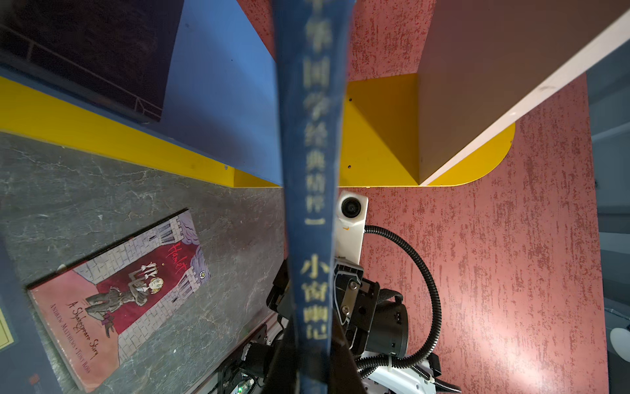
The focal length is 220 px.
The z-distance from the camera to pixel (x=484, y=18) is 160 millimeters.
Weighing pixel (x=167, y=195) against the pink illustrated book at (x=119, y=293) for camera distance, the nearer is the pink illustrated book at (x=119, y=293).
Of pixel (x=437, y=115) and pixel (x=96, y=22), the more distant from the viewpoint is pixel (x=437, y=115).
From the lens, pixel (x=246, y=248) is about 566 millimeters away.
The estimated distance from pixel (x=381, y=318) to the pink illustrated book at (x=119, y=293) is 326 millimeters.
